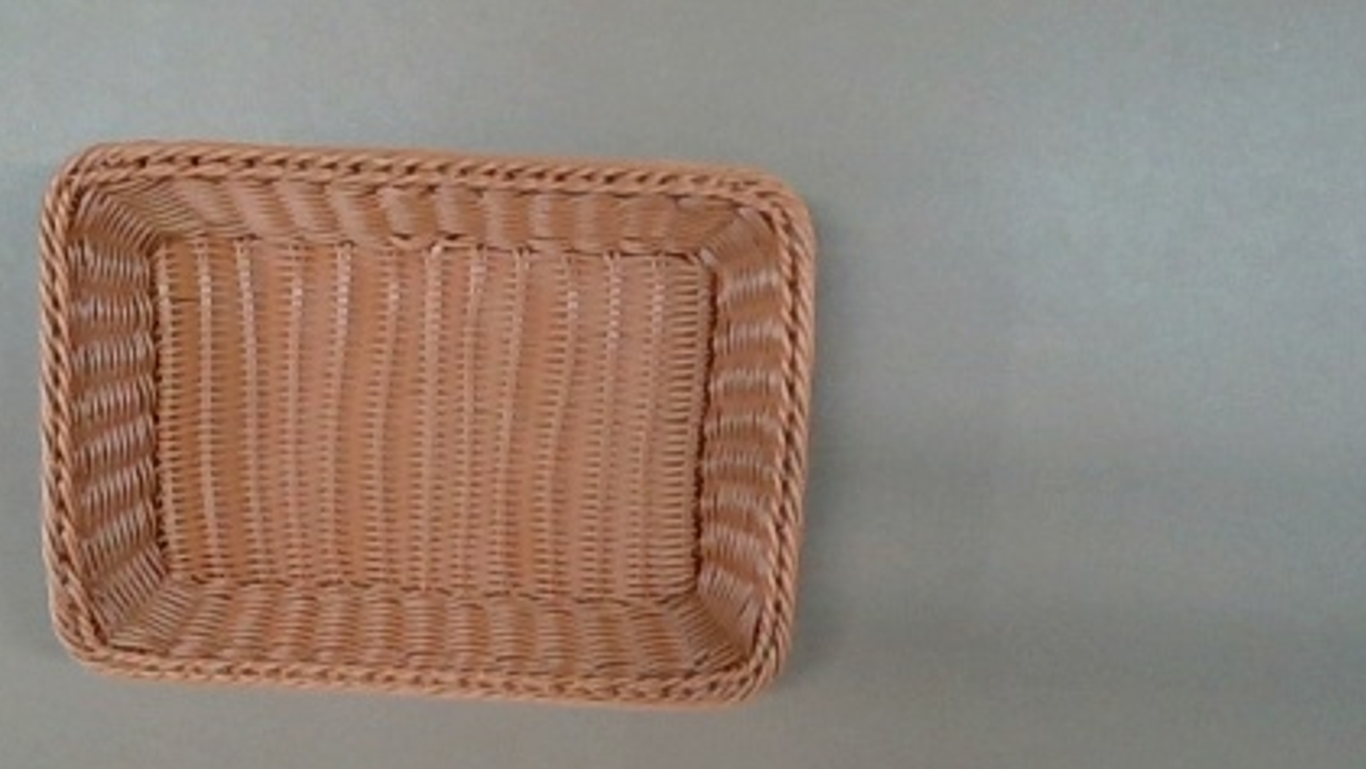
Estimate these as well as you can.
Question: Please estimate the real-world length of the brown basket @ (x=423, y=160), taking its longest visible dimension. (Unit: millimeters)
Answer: About 346mm.

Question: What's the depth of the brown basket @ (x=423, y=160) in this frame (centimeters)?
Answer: About 55.4cm.

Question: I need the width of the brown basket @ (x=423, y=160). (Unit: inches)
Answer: About 9.6in.

